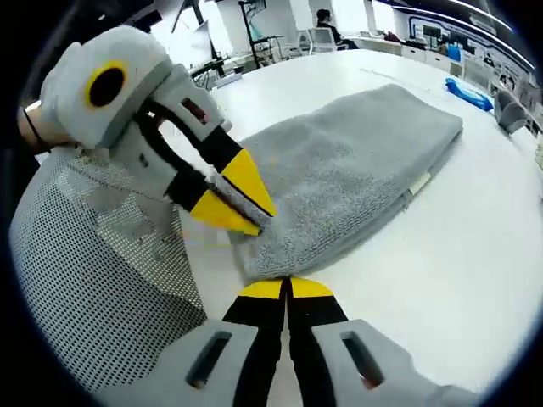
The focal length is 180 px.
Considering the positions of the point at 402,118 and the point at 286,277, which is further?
the point at 402,118

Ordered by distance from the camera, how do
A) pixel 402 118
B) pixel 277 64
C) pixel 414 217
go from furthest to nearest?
pixel 277 64, pixel 402 118, pixel 414 217

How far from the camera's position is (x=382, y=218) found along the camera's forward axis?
12.9 cm

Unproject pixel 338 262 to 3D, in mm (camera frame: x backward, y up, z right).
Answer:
(-122, -48, 43)

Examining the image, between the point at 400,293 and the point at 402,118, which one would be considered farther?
the point at 402,118

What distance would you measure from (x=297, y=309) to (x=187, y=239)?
146 mm

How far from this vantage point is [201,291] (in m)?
0.130

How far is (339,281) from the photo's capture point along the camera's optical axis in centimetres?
11.3

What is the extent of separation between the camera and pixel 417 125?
0.566 ft

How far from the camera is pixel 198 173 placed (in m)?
0.110

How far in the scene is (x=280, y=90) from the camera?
37.7cm

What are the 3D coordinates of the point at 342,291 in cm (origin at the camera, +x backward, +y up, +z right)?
(-10.8, -6.5, 4.3)

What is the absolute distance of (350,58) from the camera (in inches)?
21.87

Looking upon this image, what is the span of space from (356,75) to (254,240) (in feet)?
1.613

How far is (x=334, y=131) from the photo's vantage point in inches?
7.63

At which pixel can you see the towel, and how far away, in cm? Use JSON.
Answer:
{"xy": [356, 182], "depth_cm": 14.2}

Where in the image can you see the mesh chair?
(92, 288)

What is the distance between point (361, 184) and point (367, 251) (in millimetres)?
55

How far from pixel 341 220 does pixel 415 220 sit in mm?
72

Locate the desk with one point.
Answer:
(441, 280)
